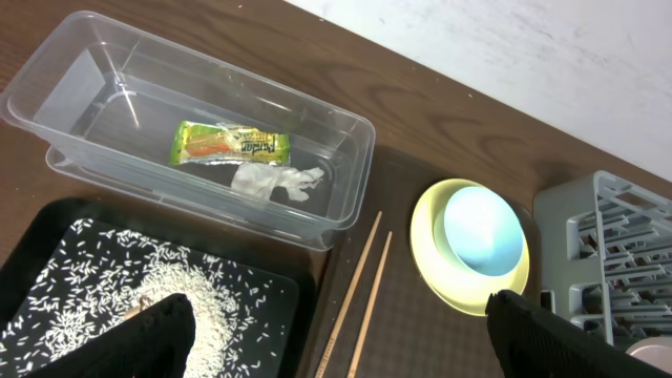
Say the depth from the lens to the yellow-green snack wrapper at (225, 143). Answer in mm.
408 mm

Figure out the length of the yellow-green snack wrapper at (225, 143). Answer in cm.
13.2 cm

